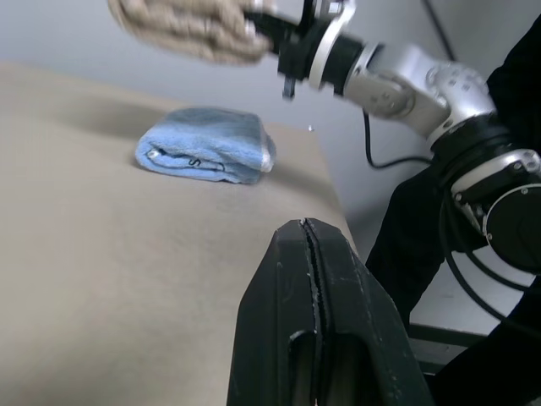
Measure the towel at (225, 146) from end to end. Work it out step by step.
Real size ~ 15.7 cm
Opposite edges: (145, 135), (274, 153)
Size in pixels = sqrt((274 - 145)**2 + (153 - 135)**2) = 130 px
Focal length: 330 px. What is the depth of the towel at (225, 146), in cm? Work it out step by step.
Depth = focal length * real size / size in pixels = 330 * 15.7 / 130 = 39.9 cm
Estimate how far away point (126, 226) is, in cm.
29.7
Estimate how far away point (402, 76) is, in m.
0.274
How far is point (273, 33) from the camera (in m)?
0.310
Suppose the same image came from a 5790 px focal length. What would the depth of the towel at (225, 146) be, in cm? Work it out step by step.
Depth = focal length * real size / size in pixels = 5790 * 15.7 / 130 = 699.3 cm
